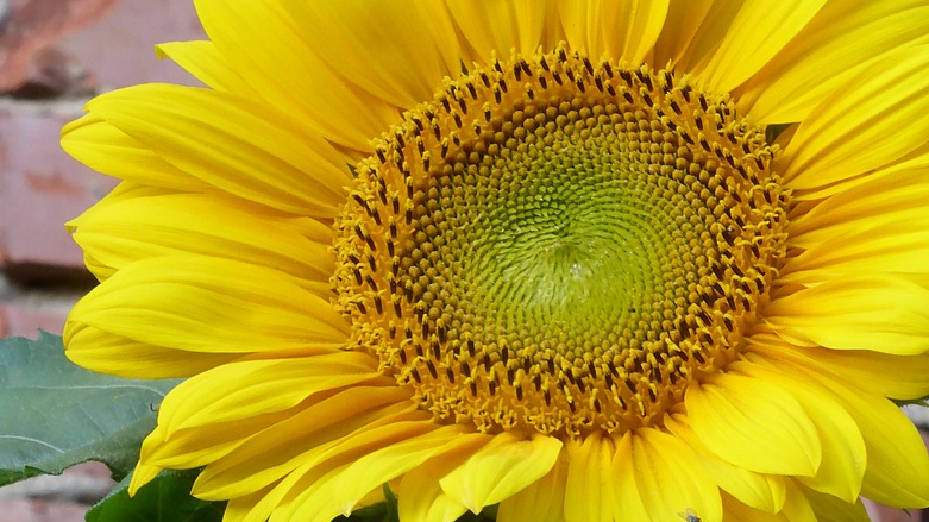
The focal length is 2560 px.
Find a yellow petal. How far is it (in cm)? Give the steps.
Location: (211, 308)
Edges: (82, 296), (345, 324)
Size in the image = √((345 - 82)² + (324 - 296)²) = 264 px
Actual size ≈ 6.2 cm
Depth = focal length · actual size / size in the image = 2560 · 6.2 / 264 = 60.1 cm
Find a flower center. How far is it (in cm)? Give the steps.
Location: (560, 244)
Edges: (339, 287), (789, 202)
Size in the image = √((789 - 339)² + (287 - 202)²) = 458 px
Actual size ≈ 11.3 cm
Depth = focal length · actual size / size in the image = 2560 · 11.3 / 458 = 63.2 cm
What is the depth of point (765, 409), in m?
0.58
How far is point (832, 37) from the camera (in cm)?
62.3
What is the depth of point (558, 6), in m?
0.64
